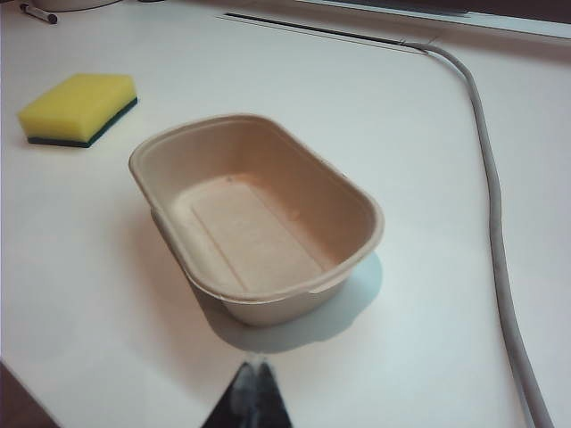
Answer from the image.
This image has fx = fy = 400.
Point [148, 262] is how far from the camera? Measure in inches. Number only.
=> 10.8
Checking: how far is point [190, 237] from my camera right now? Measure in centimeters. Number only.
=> 28.6
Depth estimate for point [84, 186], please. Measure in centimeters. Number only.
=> 34.4
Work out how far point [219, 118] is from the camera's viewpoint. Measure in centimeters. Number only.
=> 32.6
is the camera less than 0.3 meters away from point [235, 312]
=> Yes.
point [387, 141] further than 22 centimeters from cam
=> Yes.
